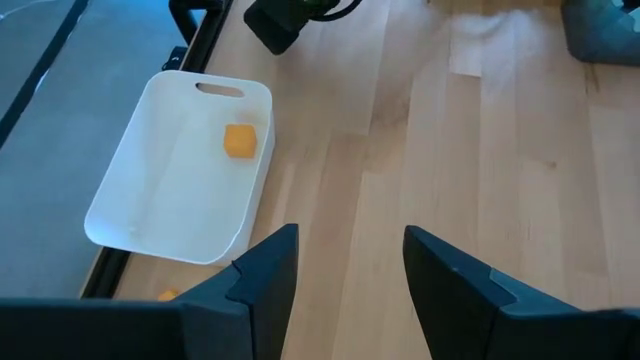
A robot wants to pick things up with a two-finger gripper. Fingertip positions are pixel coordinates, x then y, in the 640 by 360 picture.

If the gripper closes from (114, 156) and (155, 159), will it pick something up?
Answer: Yes

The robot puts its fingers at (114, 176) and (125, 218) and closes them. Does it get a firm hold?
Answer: No

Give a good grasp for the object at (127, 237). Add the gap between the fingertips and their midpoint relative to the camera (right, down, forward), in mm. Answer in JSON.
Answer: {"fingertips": [[249, 178], [273, 181]], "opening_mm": 27, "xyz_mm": [-71, -4, 372]}

